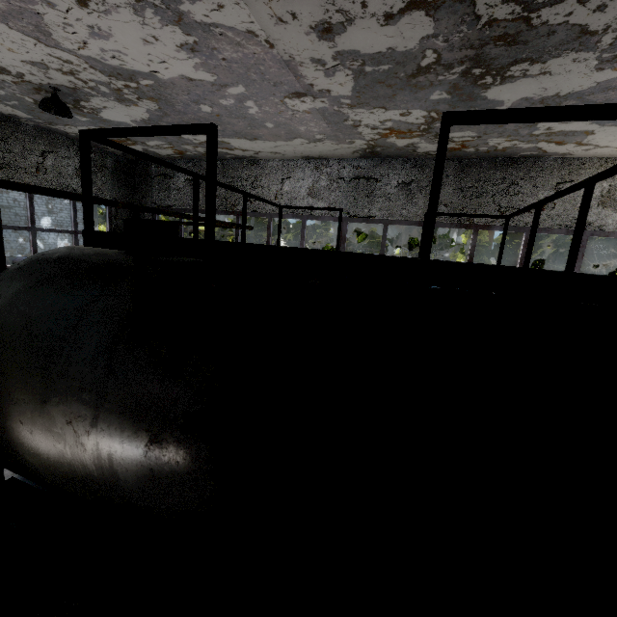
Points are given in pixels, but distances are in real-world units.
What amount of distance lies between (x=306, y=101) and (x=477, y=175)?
5.49 metres

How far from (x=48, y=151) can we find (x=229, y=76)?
8.07 meters

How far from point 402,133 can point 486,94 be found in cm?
226

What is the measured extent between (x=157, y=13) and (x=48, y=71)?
3.58 metres

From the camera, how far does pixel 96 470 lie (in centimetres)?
290

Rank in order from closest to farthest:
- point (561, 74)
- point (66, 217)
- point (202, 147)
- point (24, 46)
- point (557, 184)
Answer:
1. point (561, 74)
2. point (24, 46)
3. point (557, 184)
4. point (202, 147)
5. point (66, 217)

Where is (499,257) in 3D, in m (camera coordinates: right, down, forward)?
(2.90, -0.77, 4.68)

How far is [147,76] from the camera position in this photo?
582cm

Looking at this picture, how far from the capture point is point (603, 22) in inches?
143

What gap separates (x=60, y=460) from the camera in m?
3.07

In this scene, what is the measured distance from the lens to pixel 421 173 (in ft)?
30.3

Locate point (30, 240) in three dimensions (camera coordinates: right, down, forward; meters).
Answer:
(-8.80, -2.15, 9.76)

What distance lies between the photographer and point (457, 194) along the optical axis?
9008 mm

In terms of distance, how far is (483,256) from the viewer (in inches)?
1586

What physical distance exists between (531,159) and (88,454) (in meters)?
11.1

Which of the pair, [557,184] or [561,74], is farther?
[557,184]

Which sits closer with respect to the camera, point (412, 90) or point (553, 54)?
point (553, 54)

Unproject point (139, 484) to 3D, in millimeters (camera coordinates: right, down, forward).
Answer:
(-1494, 1554, 2725)

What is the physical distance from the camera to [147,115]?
771 cm

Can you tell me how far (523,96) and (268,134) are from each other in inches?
226

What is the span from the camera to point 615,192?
786 cm

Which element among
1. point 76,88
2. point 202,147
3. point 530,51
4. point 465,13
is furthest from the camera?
point 202,147
